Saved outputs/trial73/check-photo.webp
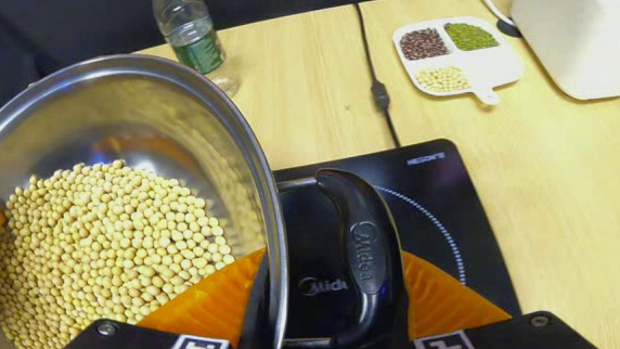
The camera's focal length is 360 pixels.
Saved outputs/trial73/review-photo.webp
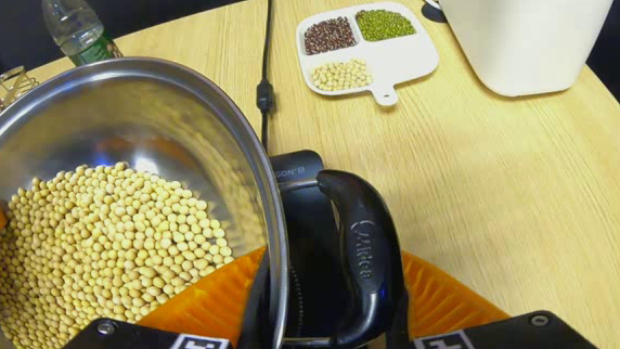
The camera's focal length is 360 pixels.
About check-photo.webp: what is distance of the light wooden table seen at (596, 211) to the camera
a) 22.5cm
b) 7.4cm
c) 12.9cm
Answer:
a
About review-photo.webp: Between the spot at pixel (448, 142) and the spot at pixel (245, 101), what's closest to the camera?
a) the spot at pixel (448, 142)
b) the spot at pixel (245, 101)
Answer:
a
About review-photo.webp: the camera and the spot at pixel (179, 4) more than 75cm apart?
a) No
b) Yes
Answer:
a
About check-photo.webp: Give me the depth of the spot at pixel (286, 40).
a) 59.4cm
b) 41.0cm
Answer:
b
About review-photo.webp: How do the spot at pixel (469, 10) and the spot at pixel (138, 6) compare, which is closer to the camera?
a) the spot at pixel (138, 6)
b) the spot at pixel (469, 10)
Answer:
b
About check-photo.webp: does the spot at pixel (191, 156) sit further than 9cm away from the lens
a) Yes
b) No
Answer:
a
